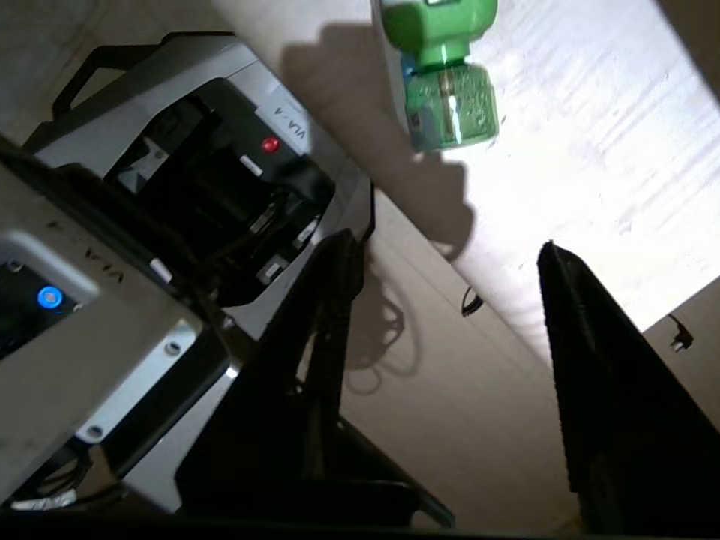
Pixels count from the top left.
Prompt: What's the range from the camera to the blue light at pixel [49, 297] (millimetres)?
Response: roughly 353 millimetres

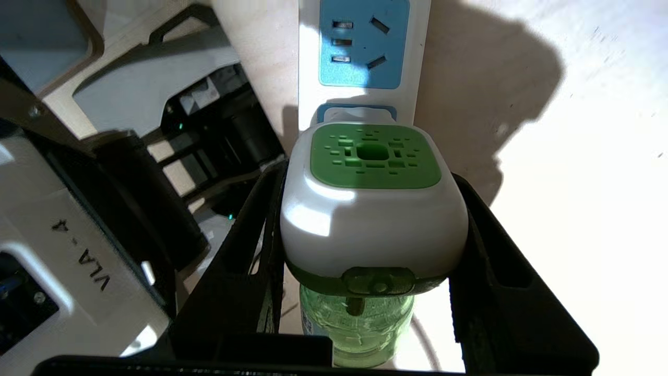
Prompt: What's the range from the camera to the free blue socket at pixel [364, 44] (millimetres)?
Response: roughly 136 millimetres

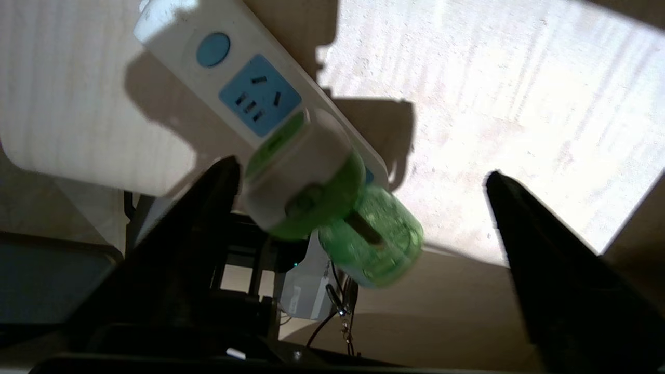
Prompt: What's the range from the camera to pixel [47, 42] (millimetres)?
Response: roughly 198 millimetres

